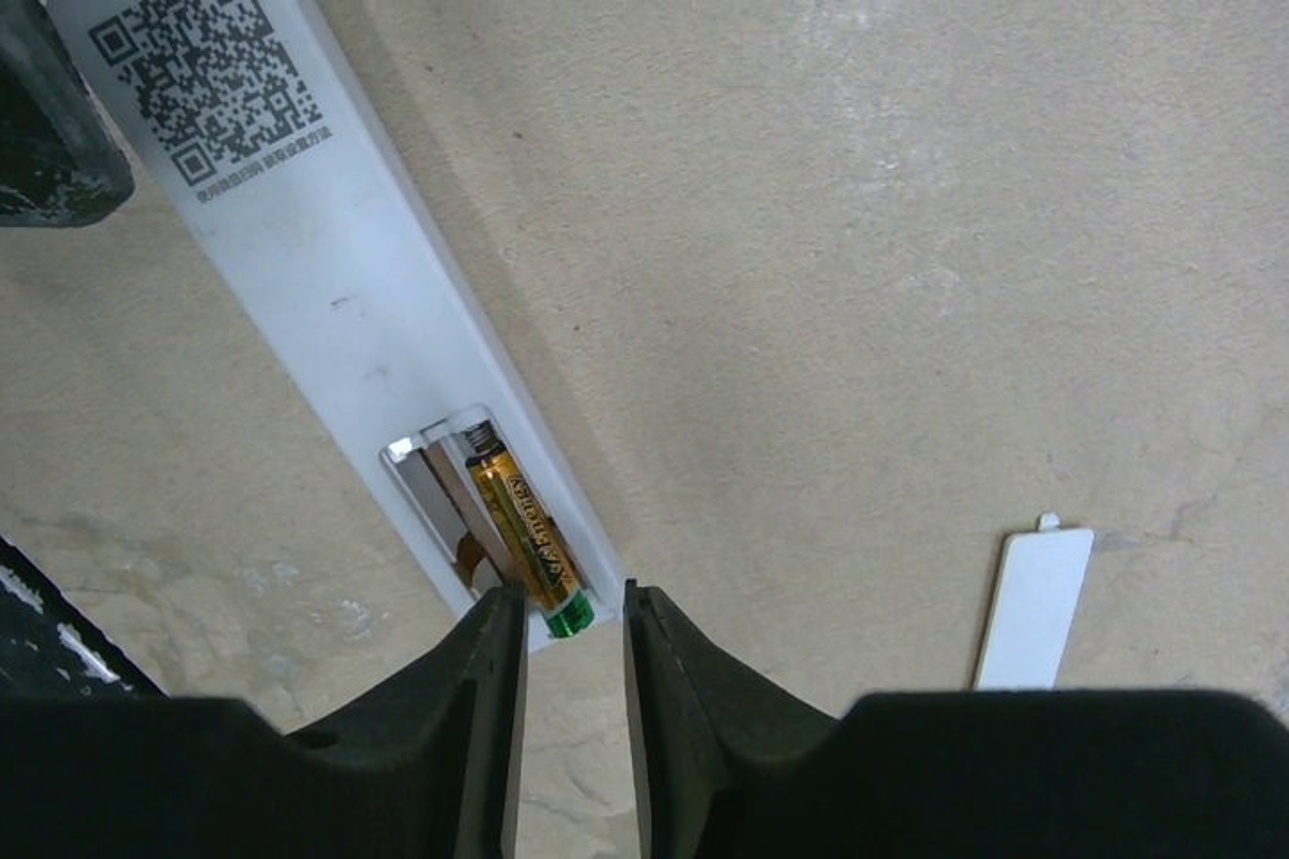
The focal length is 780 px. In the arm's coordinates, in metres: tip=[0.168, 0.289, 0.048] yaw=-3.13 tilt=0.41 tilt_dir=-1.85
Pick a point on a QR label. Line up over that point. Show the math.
QR label: at (196, 52)
Going straight down, the gripper lands at: (569, 537)
Gap right in the image ≈ -0.056 m
Gap up in the image ≈ 0.091 m
Image right, in the arm's axes = (cos(yaw), sin(yaw)) = (cos(-3.13), sin(-3.13)) = (-1.000, -0.012)
Image up, in the arm's axes = (-sin(yaw), cos(yaw)) = (0.012, -1.000)
Move = gap right · image right + gap up · image up = -0.056 · (-1.000, -0.012) + 0.091 · (0.012, -1.000) = (0.057, -0.090) m
New position = tip + move = (0.168, 0.289) + (0.057, -0.090) = (0.225, 0.199) m
Length of the move = √(0.057² + (-0.090)²) = 0.107 m
Already lined up (within 0.02 m)? 0.107 ≥ 0.02, so no
